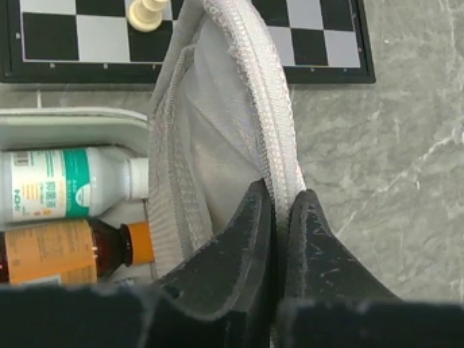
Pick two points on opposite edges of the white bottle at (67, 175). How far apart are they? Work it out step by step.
Physical size ≈ 4.4 cm
Opposite edges: (66, 149), (71, 217)
Size in pixels = √((71 − 66)² + (217 − 149)²) = 68 px
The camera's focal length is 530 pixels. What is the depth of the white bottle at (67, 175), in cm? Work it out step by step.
Depth = focal length × physical size / size in pixels = 530 × 4.4 / 68 = 34.3 cm
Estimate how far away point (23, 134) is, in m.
0.314
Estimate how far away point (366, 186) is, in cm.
50.8
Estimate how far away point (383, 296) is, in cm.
7.5
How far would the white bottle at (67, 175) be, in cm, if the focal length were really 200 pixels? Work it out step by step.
Depth = focal length × physical size / size in pixels = 200 × 4.4 / 68 = 12.9 cm
